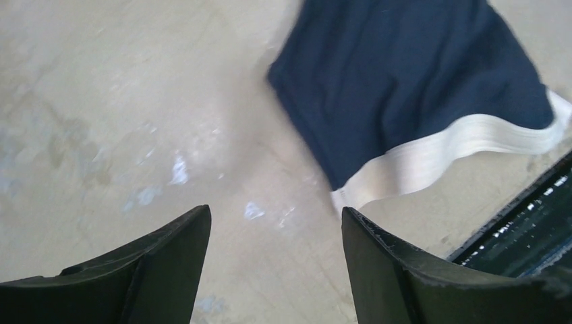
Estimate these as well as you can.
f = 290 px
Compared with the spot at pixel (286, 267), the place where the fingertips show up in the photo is higher.
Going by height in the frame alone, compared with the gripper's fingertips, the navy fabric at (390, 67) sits higher.
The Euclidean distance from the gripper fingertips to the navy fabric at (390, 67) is 15.3 centimetres.
